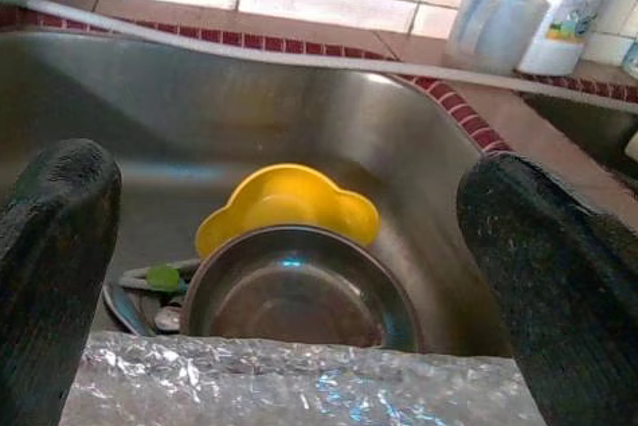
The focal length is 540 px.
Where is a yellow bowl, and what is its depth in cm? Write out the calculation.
Pixel: (286, 204)
Endpoints: (211, 213), (371, 201)
Size in the image = √((371 - 211)² + (213 - 201)²) = 160 px
True size ≈ 12.8 cm
Distance = focal length × true size / size in the image = 540 × 12.8 / 160 = 43.2 cm
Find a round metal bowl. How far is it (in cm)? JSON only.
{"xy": [300, 293], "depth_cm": 40.0}
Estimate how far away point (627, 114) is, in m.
0.563
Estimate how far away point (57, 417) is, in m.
0.078
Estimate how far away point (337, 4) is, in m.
0.554
